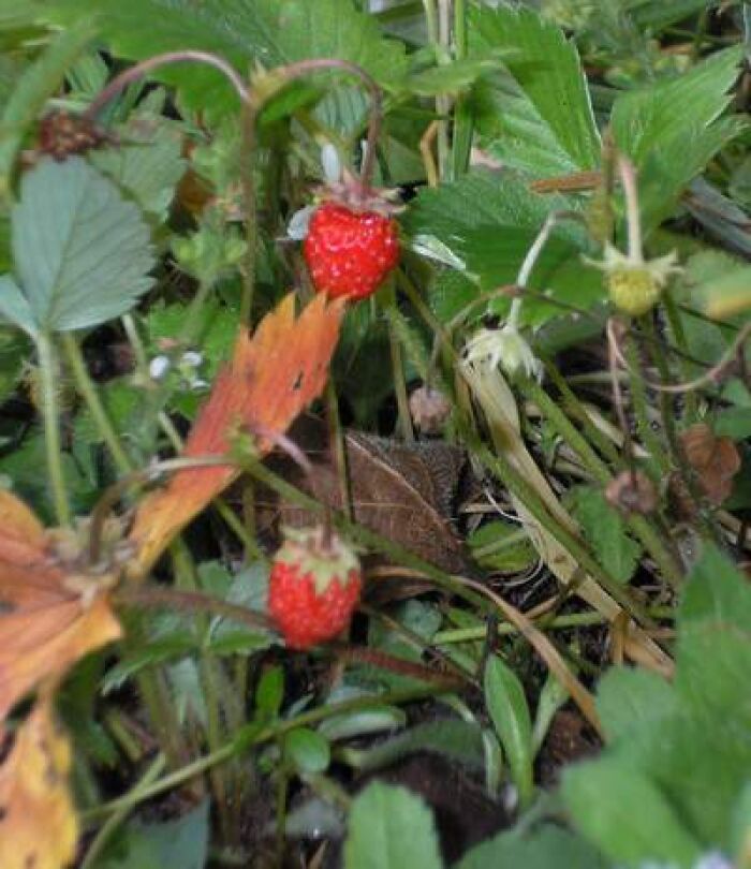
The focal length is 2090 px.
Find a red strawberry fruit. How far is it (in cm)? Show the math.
Pixel: (312, 587)
Edges: (305, 648), (320, 528)
Span in pixels = √((320 − 305)² + (648 − 528)²) = 121 px
Actual span ≈ 1.4 cm
Distance from the camera = focal length × actual span / span in pixels = 2090 × 1.4 / 121 = 24.2 cm
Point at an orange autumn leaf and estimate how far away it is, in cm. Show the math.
Pixel: (246, 406)
Edges: (130, 571), (327, 300)
Span in pixels = √((327 − 130)² + (571 − 300)²) = 335 px
Actual span ≈ 4.1 cm
Distance from the camera = focal length × actual span / span in pixels = 2090 × 4.1 / 335 = 25.6 cm
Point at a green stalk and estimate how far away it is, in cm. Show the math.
Pixel: (260, 740)
Edges: (86, 814), (450, 689)
Span in pixels = √((450 − 86)² + (814 − 689)²) = 385 px
Actual span ≈ 4.8 cm
Distance from the camera = focal length × actual span / span in pixels = 2090 × 4.8 / 385 = 26.1 cm
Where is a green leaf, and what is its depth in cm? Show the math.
Pixel: (505, 239)
Edges: (420, 194), (602, 293)
Span in pixels = √((602 − 420)² + (293 − 194)²) = 207 px
Actual span ≈ 2.8 cm
Distance from the camera = focal length × actual span / span in pixels = 2090 × 2.8 / 207 = 28.3 cm
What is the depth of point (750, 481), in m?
0.303
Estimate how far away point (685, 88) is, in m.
0.286
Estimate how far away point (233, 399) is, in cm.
25.5
